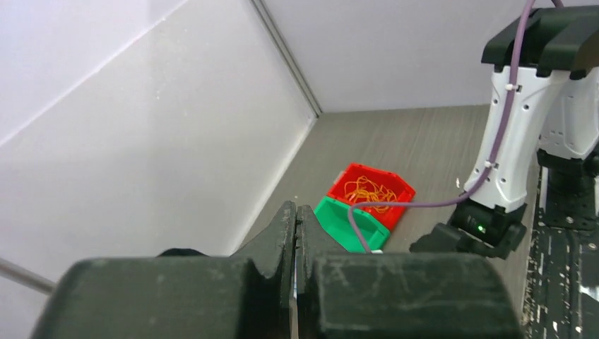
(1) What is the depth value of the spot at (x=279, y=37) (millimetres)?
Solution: 1020 mm.
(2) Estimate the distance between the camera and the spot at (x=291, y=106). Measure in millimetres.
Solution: 1121 mm.
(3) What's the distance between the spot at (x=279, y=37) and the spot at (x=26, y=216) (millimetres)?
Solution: 829 mm.
